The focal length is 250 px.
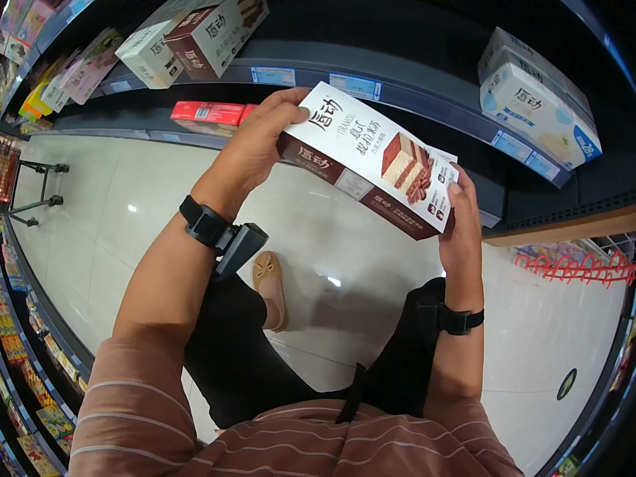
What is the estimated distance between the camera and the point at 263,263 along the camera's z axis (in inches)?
28.90

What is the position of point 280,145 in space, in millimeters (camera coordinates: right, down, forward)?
(-48, -125, 311)

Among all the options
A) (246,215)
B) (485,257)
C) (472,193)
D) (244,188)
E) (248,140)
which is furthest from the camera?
(246,215)

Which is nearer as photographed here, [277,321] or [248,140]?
[248,140]

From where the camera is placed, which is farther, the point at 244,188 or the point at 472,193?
the point at 472,193

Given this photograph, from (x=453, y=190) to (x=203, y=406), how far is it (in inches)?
21.54

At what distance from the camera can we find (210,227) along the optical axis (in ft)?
0.795

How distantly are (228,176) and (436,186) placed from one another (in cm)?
24.9

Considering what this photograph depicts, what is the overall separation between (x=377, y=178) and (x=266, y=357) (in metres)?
0.406

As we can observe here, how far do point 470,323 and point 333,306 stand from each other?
1.621 feet

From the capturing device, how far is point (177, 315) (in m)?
0.231

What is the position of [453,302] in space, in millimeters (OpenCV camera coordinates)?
(196, 90, 302)

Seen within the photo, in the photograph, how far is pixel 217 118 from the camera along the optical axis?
0.495m

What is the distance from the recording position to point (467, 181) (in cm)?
30.2

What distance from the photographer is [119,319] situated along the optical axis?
20.4 cm

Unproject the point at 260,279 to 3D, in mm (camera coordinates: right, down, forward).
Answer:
(-171, 125, 714)

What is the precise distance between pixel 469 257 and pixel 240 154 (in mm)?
302

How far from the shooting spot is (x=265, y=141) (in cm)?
23.9

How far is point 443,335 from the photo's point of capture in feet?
1.040

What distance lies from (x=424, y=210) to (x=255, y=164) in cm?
20.2

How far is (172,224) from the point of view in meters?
0.233

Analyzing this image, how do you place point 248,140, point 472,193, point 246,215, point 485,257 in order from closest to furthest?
point 248,140
point 472,193
point 485,257
point 246,215

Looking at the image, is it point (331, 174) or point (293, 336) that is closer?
point (331, 174)
